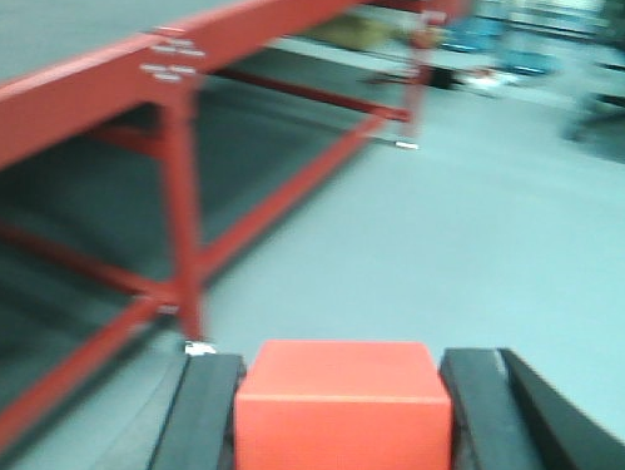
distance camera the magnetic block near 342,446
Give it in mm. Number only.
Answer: 99
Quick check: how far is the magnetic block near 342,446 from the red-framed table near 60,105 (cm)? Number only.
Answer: 92.3
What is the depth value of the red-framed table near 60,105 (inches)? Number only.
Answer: 36.0
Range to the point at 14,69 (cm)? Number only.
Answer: 89.7
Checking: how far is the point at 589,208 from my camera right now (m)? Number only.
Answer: 2.102
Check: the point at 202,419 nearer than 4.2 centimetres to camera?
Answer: Nope.
